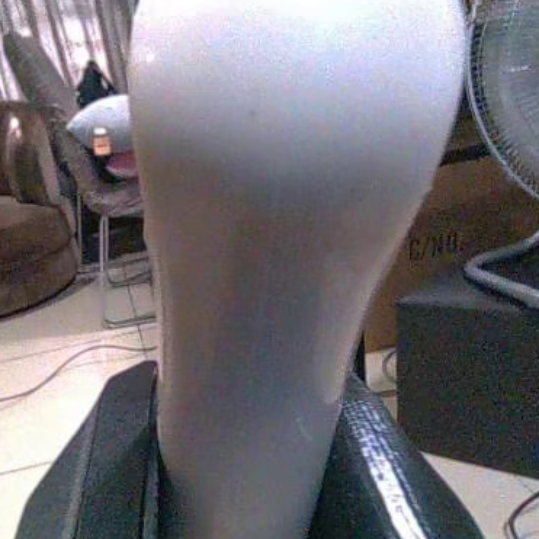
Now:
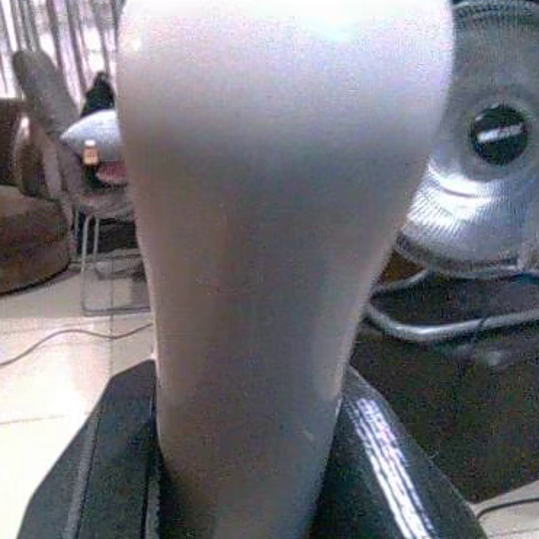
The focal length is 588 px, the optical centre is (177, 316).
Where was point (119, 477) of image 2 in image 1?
on the gripper
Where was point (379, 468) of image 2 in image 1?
on the gripper
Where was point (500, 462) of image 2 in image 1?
out of view
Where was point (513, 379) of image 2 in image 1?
out of view
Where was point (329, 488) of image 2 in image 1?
on the gripper
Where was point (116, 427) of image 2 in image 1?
on the gripper
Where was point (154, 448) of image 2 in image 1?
on the gripper
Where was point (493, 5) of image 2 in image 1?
out of view
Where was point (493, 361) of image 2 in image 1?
out of view
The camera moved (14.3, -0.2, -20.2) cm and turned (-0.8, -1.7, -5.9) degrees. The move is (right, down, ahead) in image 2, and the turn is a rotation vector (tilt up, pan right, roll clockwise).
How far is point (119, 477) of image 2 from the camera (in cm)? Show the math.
Match in image 1: it moves with the camera, so can't triangulate
Depth ~ 6.3 cm
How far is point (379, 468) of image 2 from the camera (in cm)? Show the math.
Match in image 1: it moves with the camera, so can't triangulate
Depth ~ 6.4 cm
